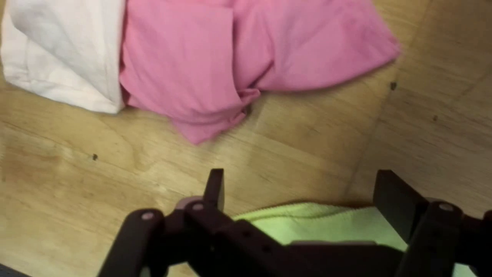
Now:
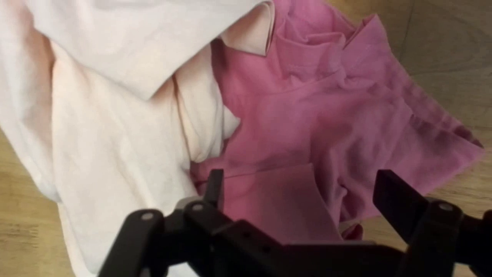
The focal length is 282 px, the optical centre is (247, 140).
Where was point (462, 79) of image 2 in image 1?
out of view
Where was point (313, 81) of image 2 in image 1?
out of view
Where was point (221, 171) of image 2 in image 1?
on the gripper
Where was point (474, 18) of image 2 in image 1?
out of view
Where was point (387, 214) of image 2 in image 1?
on the gripper
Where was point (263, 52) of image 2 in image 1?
out of view
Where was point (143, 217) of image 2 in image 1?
on the gripper
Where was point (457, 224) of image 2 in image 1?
on the gripper
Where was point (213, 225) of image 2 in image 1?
on the gripper
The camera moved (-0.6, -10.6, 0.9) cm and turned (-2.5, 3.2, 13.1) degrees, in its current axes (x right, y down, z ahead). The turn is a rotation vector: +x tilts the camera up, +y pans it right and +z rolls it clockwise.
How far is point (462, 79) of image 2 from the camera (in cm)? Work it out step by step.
In image 1: out of view, so can't triangulate
Depth ≈ 20.3 cm
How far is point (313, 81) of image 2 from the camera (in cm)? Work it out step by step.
In image 1: out of view, so can't triangulate
Depth ≈ 18.8 cm
